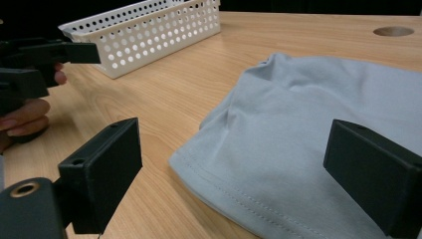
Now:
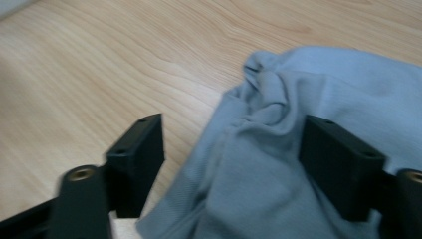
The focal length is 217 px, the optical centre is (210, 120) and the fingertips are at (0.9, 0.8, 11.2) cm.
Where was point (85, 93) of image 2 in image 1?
[170, 95]
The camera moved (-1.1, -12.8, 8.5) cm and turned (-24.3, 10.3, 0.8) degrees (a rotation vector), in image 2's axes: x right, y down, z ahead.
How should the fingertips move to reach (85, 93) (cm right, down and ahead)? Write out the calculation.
In image 1: (170, 95)
Lens distortion: small
Without the rotation = (170, 95) rotated by (24.3, -10.3, -0.8) degrees = (116, -14)
Shift in y = -14 - 93 = -107 px
Pixels from centre = -14 - 120 = -134 px
Depth = (focal length × move down - pixels from centre × move ahead) / shift = (217 × (-12.8) - (-134) × 8.5) / (-107) = (-2777.6 - (-1139)) / (-107) = -1638.6 / (-107) = 15.3 cm
Right of the camera = (x - centre x) × depth / focal length = (85 - 210) × 15.3 / 217 = -8.8 cm
Down from the camera = (y - centre y) × depth / focal length = (93 - 120) × 15.3 / 217 = -1.9 cm
Offset = (right, down, depth) - fingertips = (-8.8, -1.9, 15.3) - (0.9, 0.8, 11.2) = (-9.7, -2.7, 4.1) cm
If I closed now, would that point be between the fingertips? no
